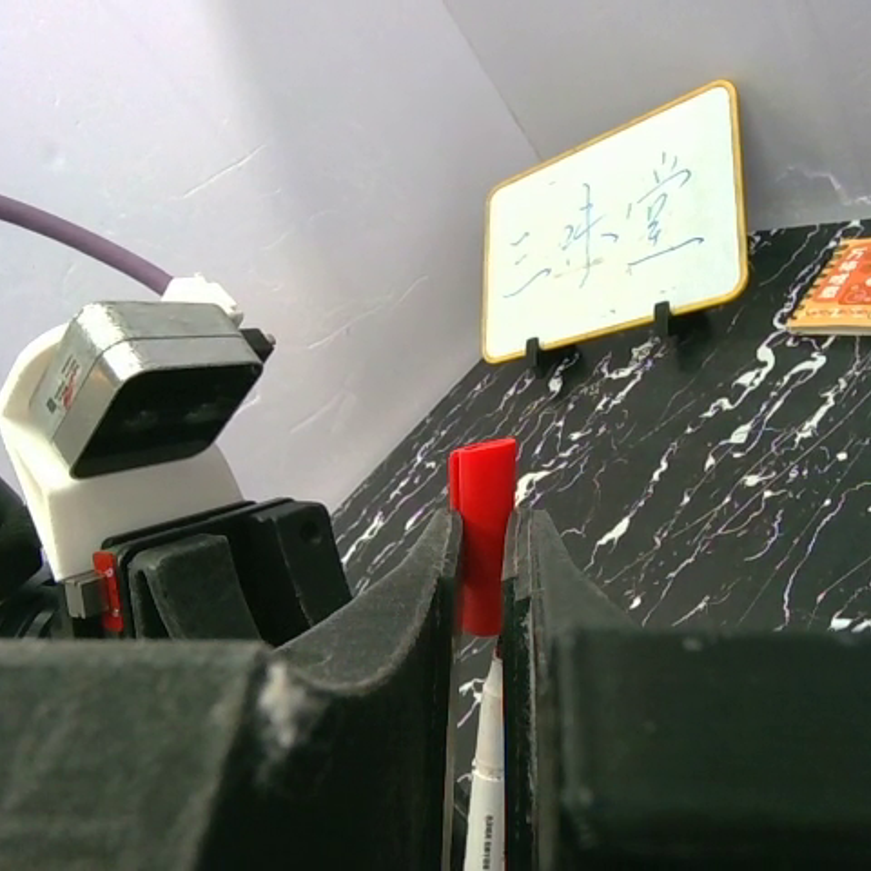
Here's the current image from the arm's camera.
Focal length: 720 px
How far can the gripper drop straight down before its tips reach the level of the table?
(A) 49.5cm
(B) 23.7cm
(B)
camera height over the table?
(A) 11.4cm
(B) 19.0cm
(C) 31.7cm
(C)
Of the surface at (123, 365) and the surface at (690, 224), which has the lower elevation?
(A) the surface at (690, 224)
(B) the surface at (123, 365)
(A)
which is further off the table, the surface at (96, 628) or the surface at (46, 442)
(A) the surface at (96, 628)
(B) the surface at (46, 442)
(B)
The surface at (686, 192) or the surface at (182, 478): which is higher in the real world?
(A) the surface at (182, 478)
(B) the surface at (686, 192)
(A)
